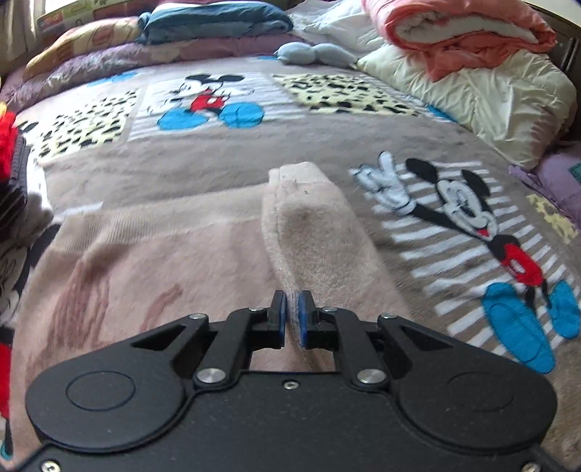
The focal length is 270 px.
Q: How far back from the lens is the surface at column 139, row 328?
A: Roughly 16 centimetres.
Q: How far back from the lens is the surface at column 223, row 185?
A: Roughly 29 centimetres.
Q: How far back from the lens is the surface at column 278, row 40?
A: Roughly 80 centimetres.
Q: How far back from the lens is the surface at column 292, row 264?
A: Roughly 18 centimetres.
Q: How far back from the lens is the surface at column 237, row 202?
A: Roughly 27 centimetres.
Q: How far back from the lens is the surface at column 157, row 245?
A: Roughly 22 centimetres.
